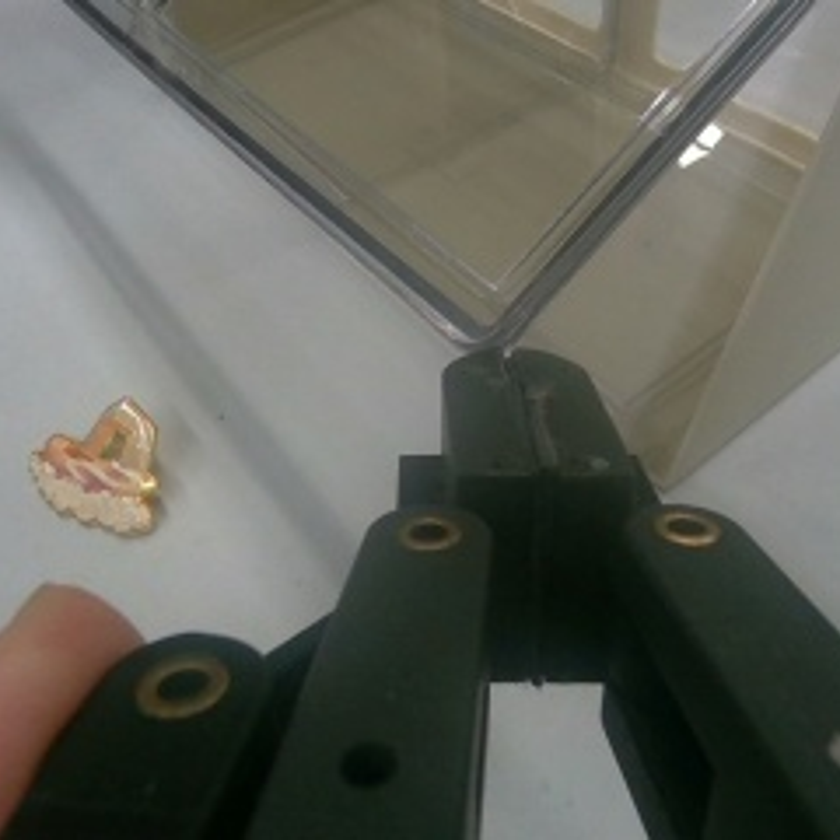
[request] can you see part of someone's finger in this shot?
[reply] yes, there's a fingertip at the lower left.
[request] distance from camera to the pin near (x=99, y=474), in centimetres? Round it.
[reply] 18 centimeters
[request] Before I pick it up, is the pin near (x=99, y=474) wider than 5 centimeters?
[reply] no
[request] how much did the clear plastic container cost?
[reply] can't tell from the photo
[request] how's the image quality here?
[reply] a bit dim, grainy and soft
